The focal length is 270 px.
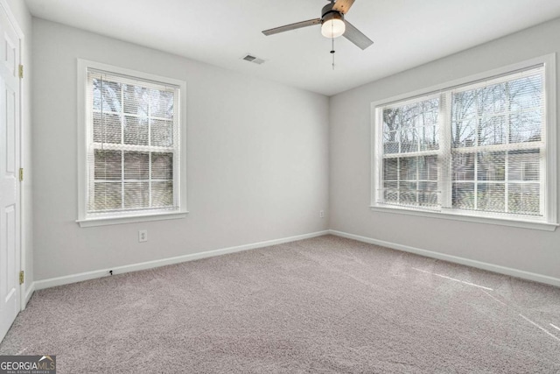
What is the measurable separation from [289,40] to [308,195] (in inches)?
101

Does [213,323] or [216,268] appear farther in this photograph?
[216,268]

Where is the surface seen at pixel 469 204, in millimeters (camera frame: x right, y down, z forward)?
(2327, 215, 3336)

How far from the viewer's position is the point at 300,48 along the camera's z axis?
10.6 ft

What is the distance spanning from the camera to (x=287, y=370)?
59.2 inches

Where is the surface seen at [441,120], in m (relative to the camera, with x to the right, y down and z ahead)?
(2.12, -0.87, 3.57)

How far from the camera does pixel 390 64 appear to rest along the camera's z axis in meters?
3.66

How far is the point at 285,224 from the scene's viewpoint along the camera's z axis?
452cm

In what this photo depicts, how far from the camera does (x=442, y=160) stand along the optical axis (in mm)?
3551

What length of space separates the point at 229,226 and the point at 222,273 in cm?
93

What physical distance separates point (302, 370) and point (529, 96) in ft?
11.4

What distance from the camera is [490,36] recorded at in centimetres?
295

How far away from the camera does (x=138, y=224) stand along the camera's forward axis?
3148 mm

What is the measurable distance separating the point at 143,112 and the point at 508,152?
4190 mm

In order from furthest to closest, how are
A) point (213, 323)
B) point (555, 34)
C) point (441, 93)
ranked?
point (441, 93) → point (555, 34) → point (213, 323)

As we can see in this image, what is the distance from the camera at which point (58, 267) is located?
2691 millimetres

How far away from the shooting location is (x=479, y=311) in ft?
7.19

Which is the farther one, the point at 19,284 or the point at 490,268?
the point at 490,268

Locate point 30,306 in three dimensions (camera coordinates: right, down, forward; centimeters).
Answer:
(-206, 98, 223)

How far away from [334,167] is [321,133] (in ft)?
2.20

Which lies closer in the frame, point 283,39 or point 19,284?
point 19,284

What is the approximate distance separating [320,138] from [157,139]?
9.23ft

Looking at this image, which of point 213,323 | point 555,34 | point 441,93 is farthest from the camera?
point 441,93
